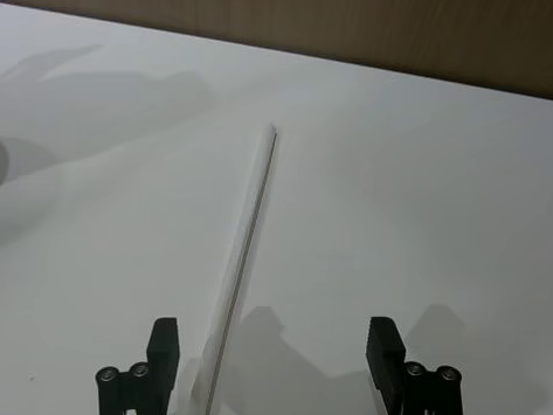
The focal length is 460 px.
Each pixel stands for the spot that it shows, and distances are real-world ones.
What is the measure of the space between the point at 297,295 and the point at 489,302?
0.10m

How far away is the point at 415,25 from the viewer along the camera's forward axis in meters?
0.35

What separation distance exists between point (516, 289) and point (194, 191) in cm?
18.1

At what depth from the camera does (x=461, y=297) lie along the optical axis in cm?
23.7

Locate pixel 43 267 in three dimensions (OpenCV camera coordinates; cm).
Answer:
(-11.6, 3.0, 21.9)

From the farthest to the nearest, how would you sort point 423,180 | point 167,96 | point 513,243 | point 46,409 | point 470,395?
point 167,96 > point 423,180 > point 513,243 > point 470,395 > point 46,409

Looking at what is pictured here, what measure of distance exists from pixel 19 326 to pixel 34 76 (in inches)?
8.24

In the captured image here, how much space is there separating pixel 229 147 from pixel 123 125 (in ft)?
0.24

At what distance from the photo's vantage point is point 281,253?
243 mm

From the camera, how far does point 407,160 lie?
0.30m

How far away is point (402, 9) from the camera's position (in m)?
0.34

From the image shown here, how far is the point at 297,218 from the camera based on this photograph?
0.856 ft

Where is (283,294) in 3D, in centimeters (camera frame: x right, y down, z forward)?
(0.3, 4.3, 22.7)

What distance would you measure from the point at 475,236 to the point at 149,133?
0.21 metres

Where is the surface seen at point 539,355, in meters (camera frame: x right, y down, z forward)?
(0.123, 0.070, 0.219)

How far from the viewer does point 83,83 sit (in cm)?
32.8

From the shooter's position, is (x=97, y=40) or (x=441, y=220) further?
(x=97, y=40)

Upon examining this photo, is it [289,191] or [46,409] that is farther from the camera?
[289,191]

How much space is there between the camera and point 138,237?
23.9 cm

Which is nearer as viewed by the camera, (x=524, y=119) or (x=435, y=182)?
(x=435, y=182)

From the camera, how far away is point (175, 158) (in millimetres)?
283

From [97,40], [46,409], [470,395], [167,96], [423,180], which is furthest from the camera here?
[97,40]

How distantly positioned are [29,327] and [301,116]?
214 mm
